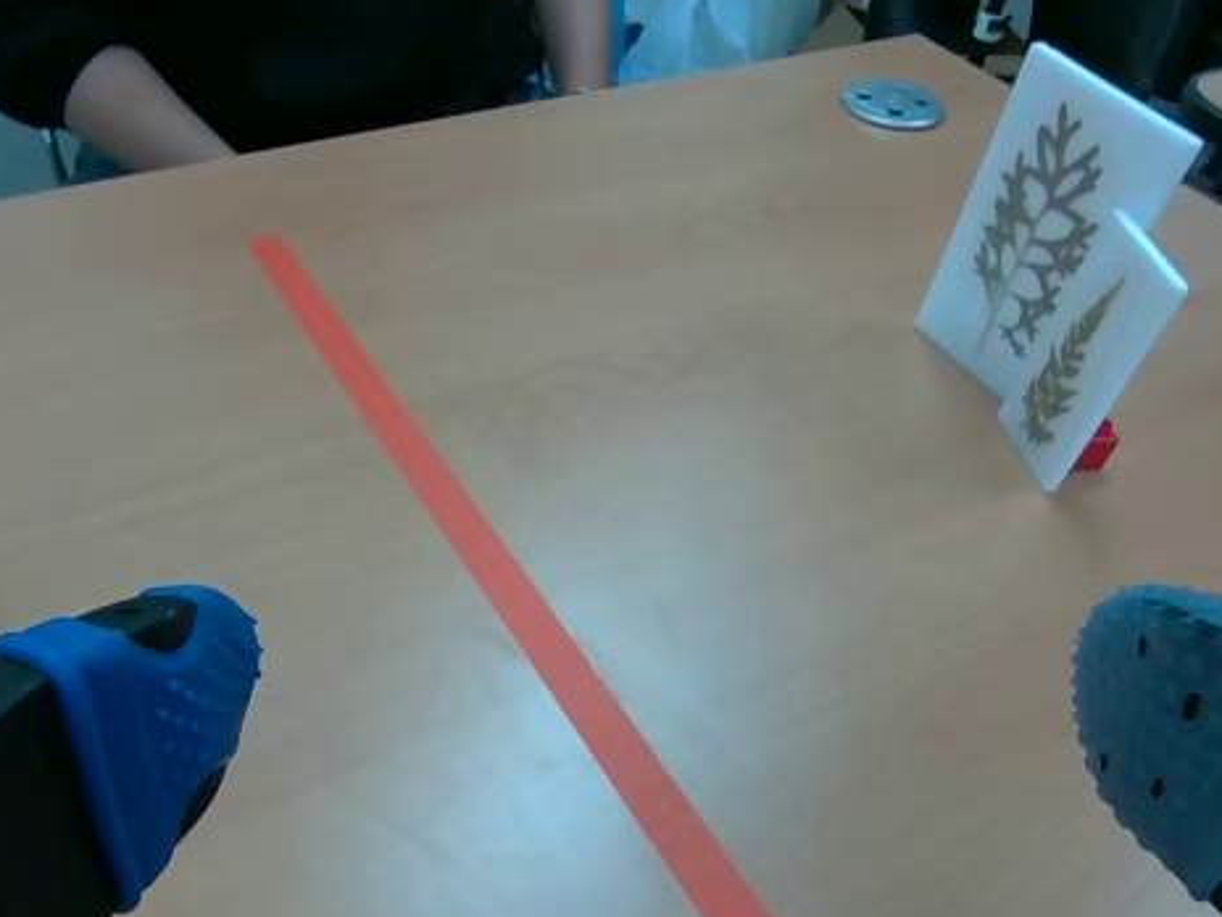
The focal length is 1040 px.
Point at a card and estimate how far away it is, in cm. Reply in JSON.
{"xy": [1078, 154], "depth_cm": 44.5}
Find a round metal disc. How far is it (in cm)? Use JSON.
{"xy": [896, 104], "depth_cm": 71.8}
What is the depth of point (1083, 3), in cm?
138.9
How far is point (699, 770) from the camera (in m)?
0.364
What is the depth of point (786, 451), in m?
0.476
